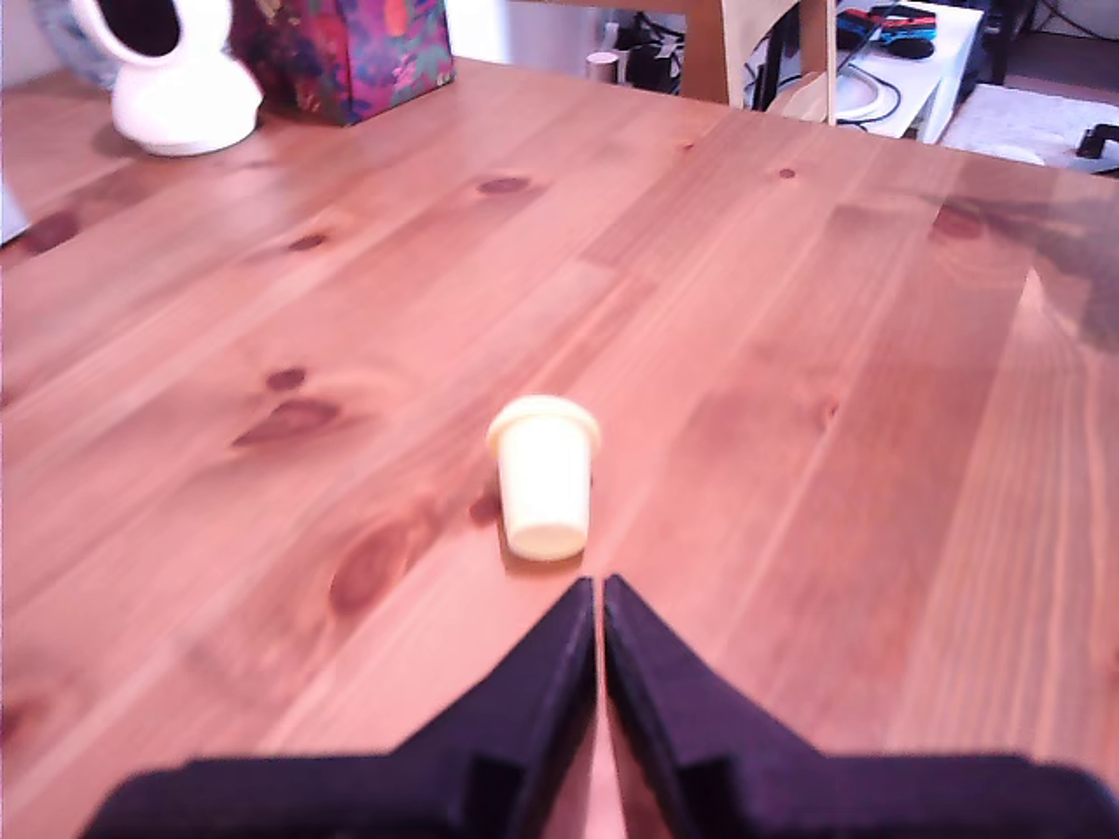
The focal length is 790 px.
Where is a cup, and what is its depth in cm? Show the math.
Location: (546, 437)
Endpoints: (544, 395), (544, 560)
Apparent span = 560 - 395 = 165 px
True span ≈ 5.1 cm
Depth = focal length · true span / apparent span = 790 · 5.1 / 165 = 24.4 cm
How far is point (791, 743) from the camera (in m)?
0.080
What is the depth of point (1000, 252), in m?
0.365
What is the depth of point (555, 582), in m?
0.239
